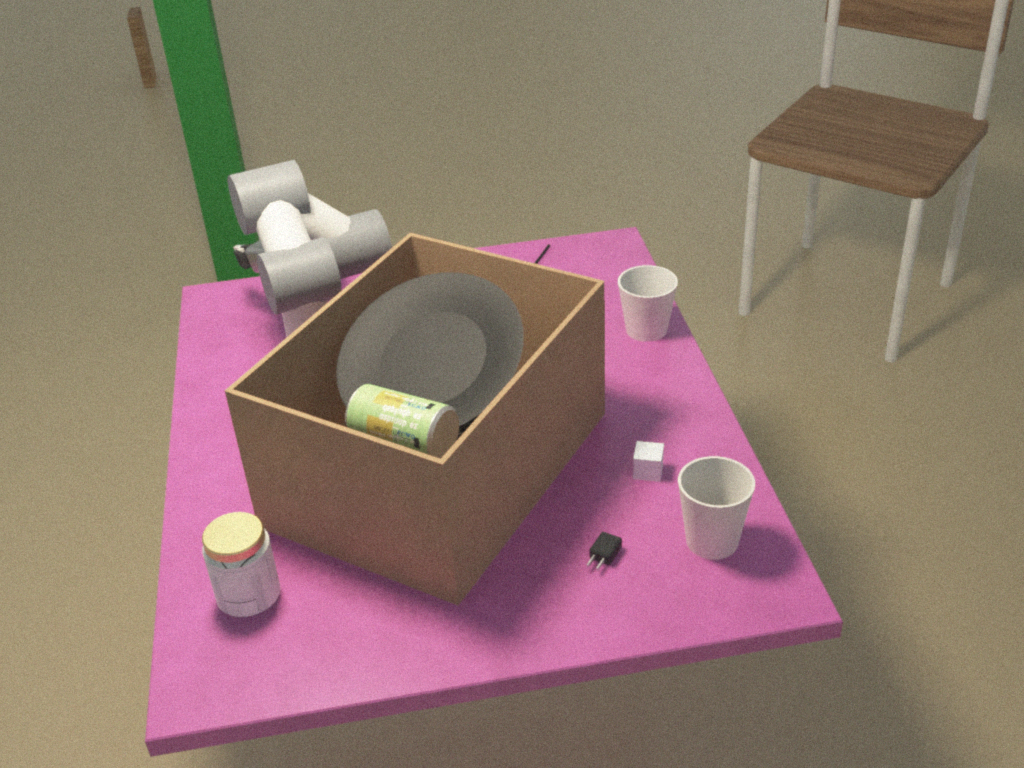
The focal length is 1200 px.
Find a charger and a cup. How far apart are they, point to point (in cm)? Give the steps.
Charger: pixel (604, 549), depth ≈ 145.3 cm
Cup: pixel (719, 488), depth ≈ 147.4 cm
Difference across the image ≈ 15.9 cm
Depth difference = 147.4 - 145.3 = 2.1 cm
Distance = √(difference across the image² + depth difference²) = √(15.9² + 2.1²) = 16.0 cm
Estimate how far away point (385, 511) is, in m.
1.38
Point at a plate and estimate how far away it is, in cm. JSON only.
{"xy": [435, 342], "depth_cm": 153.2}
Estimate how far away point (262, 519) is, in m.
1.52
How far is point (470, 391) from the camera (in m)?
1.47
